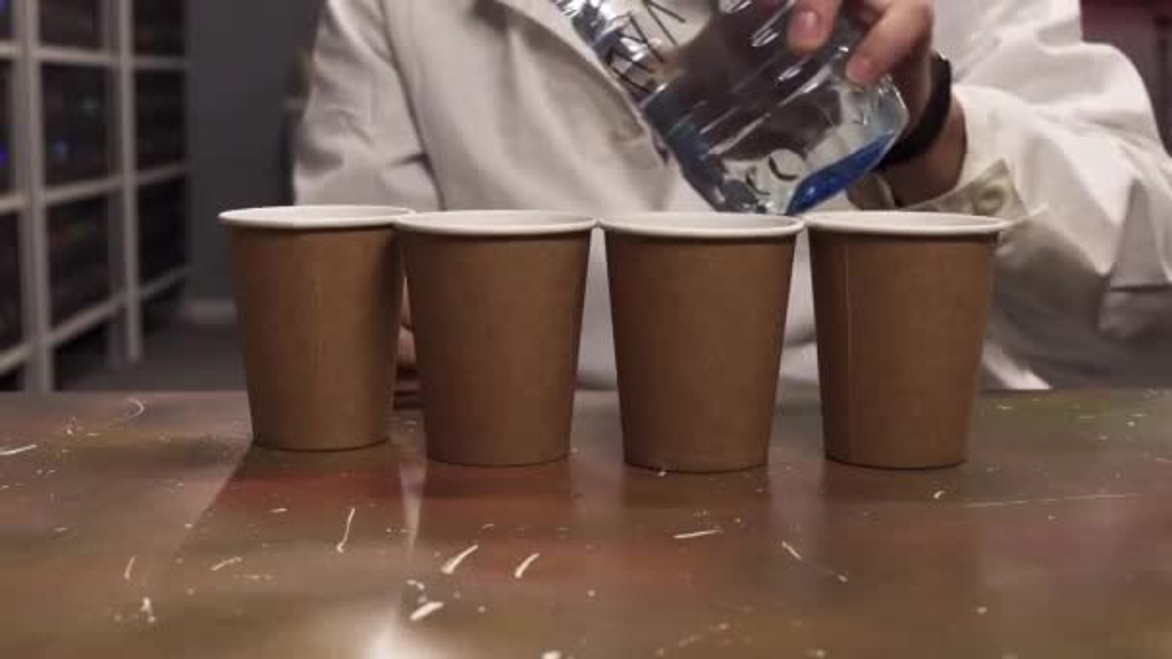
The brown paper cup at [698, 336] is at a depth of 80.7 centimeters.
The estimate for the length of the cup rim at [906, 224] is 8.0 centimeters.
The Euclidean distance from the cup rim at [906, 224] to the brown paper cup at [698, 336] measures 10.1 centimeters.
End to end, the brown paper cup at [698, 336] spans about 9.8 centimeters.
